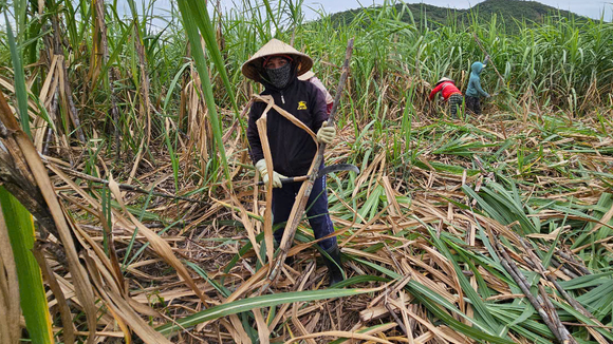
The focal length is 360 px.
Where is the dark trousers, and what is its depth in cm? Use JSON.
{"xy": [312, 211], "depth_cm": 247.9}
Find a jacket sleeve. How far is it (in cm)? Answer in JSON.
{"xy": [255, 133], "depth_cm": 263.9}
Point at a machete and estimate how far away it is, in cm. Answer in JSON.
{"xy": [321, 173], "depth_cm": 185.9}
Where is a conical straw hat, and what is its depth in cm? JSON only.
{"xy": [273, 51], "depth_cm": 234.5}
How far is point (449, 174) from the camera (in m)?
3.269
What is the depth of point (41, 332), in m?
1.180
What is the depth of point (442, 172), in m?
3.296
